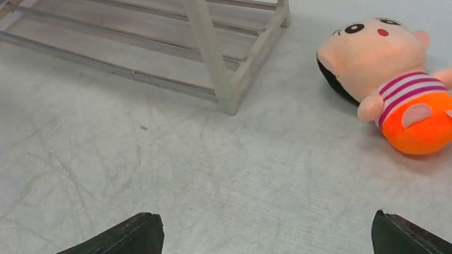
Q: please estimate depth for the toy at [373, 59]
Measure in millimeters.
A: roughly 403 millimeters
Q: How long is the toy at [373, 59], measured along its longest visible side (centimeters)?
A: roughly 16.2 centimeters
